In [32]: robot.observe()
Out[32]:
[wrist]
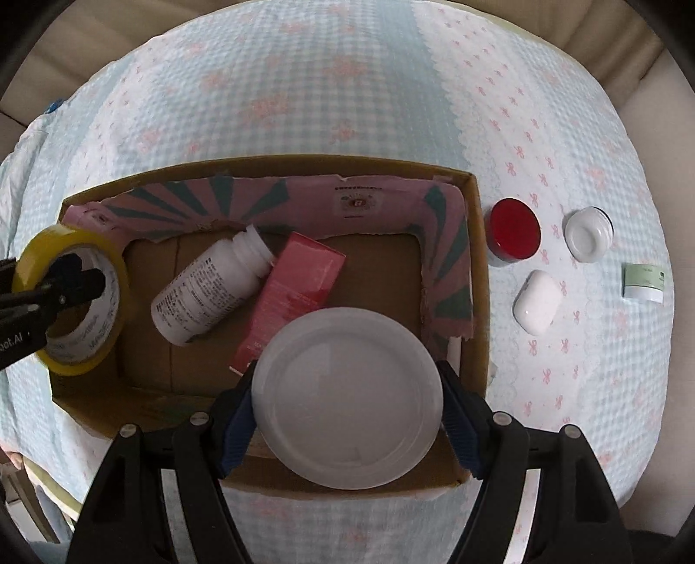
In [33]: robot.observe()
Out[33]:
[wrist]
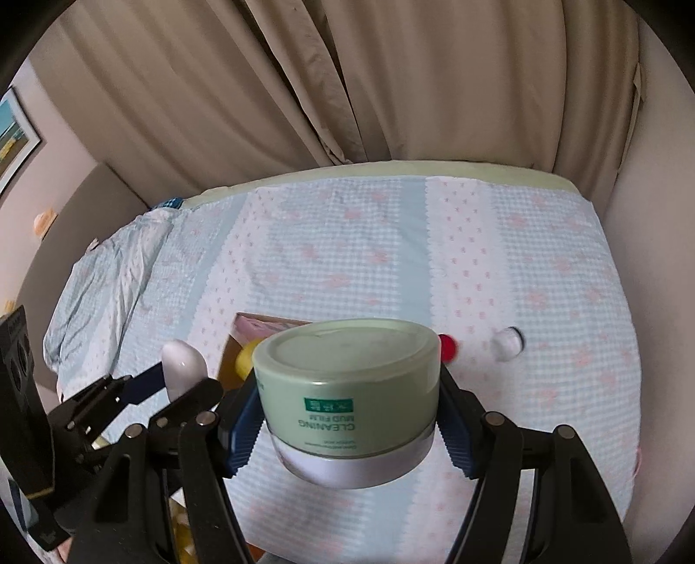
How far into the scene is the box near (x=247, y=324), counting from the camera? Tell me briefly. 0.497m, roughly.
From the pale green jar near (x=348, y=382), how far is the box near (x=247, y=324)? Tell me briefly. About 0.475m.
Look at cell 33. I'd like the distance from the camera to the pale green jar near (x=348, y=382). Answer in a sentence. The depth is 0.067m.
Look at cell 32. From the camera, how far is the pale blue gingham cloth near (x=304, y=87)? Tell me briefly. About 0.219m from the camera.
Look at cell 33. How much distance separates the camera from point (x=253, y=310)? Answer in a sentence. I'd say 0.591m.
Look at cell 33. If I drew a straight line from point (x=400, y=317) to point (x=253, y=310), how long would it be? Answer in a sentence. I'd say 0.331m.
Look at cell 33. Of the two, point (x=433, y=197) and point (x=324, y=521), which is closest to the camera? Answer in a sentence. That would be point (x=324, y=521).
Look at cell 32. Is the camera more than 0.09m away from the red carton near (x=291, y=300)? Yes.
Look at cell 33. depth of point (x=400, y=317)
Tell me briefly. Somewhere near 0.502m.
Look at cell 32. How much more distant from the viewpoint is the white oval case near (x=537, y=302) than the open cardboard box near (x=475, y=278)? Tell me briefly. Close to 0.076m.
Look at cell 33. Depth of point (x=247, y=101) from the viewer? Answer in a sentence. That's 0.617m.
